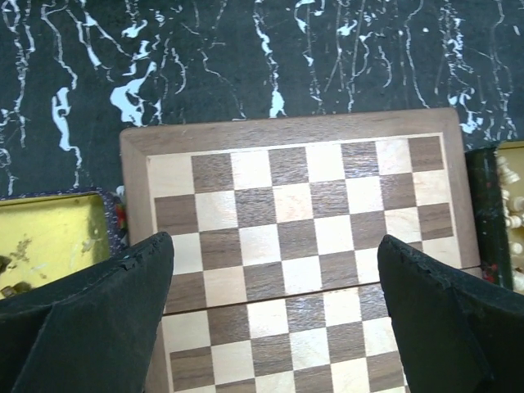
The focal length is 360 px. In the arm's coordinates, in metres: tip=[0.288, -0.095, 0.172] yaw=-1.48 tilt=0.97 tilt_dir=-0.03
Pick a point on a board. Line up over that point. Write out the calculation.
Board: at (275, 196)
Where the gripper would land: (248, 236)
Offset right in the image ≈ 0.021 m
Offset up in the image ≈ 0.031 m
Image right, in the arm's axes = (cos(yaw), sin(yaw)) = (cos(-1.48), sin(-1.48)) = (0.091, -0.996)
Image up, in the arm's axes = (-sin(yaw), cos(yaw)) = (0.996, 0.091)
Move = offset right × image right + offset up × image up = 0.021 × (0.091, -0.996) + 0.031 × (0.996, 0.091) = (0.033, -0.018) m
Goal = tip + move = (0.288, -0.095) + (0.033, -0.018) = (0.321, -0.113) m
Distance to move = √(0.033² + (-0.018)²) = 0.038 m
Lined up before moving (within 0.02 m)? 0.038 ≥ 0.02, so no
